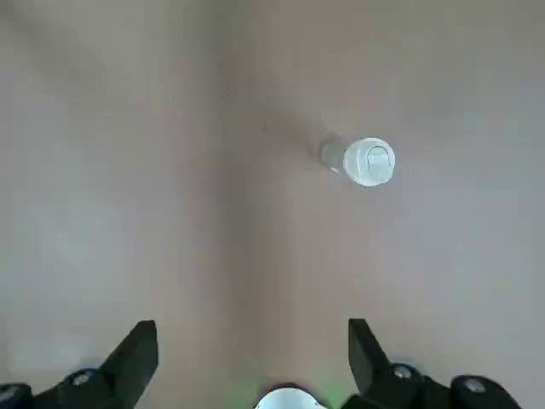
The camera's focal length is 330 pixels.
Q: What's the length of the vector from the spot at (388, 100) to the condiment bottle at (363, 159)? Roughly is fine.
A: 0.27 meters.
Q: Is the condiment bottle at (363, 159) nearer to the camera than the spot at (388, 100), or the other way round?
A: The condiment bottle at (363, 159).
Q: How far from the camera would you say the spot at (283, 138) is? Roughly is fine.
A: 0.62 meters.
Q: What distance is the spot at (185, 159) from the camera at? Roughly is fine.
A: 0.63 meters.
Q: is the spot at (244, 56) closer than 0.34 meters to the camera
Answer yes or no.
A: No.
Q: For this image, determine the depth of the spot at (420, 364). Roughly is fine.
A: 0.70 meters.
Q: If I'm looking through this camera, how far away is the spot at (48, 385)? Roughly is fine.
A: 0.73 meters.
